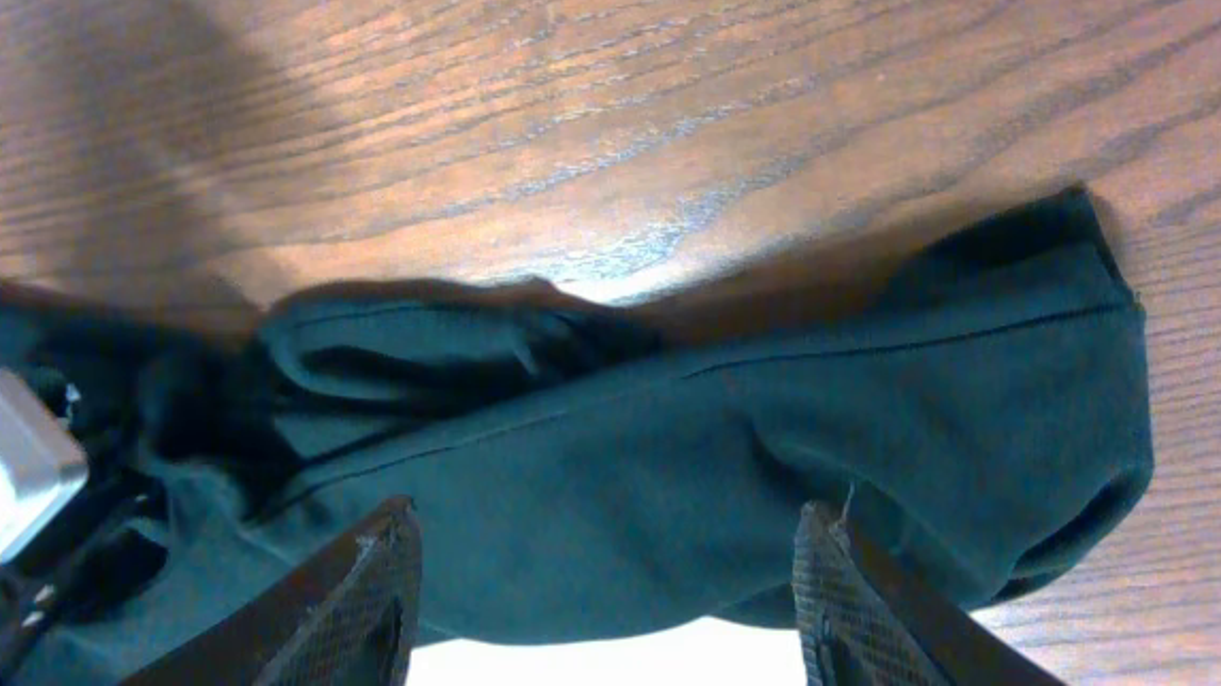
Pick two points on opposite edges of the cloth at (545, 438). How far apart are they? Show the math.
Physical span ≈ 35.4 cm
Edges: (132, 456), (1148, 414)
Span in pixels = √((1148 - 132)² + (456 - 414)²) = 1017 px
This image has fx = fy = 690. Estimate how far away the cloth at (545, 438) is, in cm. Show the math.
Distance from the camera = focal length × physical span / span in pixels = 690 × 35.4 / 1017 = 24.0 cm
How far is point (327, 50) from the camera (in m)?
0.250
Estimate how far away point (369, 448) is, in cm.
26.5
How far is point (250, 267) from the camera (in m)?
0.283
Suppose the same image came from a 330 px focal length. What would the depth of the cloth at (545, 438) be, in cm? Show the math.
Distance from the camera = focal length × physical span / span in pixels = 330 × 35.4 / 1017 = 11.5 cm
